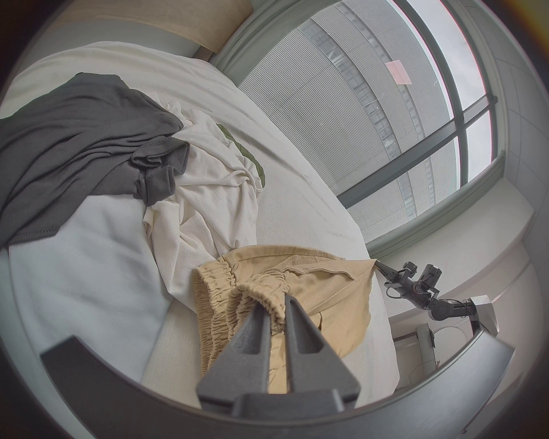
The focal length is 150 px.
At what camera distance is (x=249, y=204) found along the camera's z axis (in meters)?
0.188

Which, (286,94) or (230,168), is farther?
(286,94)

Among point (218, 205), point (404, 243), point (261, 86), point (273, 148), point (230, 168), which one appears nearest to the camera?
point (218, 205)

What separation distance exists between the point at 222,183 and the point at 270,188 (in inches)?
7.96

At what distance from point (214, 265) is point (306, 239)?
0.278 metres

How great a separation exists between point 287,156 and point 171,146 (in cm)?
54.1

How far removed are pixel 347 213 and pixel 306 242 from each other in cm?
111.7

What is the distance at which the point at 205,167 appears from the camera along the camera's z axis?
5.69 inches

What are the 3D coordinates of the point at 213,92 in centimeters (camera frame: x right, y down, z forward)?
(-20.8, -43.4, 38.6)

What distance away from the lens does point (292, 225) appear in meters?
0.340

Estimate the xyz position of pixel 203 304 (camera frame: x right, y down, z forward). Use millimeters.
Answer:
(-59, 71, 106)

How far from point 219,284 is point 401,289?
1.568ft

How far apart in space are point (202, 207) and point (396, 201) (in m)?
2.017

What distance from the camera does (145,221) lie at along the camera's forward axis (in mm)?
93

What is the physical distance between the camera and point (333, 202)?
932 mm

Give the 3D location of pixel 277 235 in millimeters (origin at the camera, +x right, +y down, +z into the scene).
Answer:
(6, 30, 279)

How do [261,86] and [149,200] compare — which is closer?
[149,200]

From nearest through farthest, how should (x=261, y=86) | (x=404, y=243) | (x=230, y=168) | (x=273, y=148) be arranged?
(x=230, y=168) < (x=273, y=148) < (x=261, y=86) < (x=404, y=243)

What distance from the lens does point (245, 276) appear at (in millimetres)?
137

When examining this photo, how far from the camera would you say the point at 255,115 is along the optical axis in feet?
2.019

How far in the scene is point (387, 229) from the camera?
1.664 m

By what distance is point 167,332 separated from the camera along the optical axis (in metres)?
0.089

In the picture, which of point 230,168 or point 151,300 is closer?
point 151,300
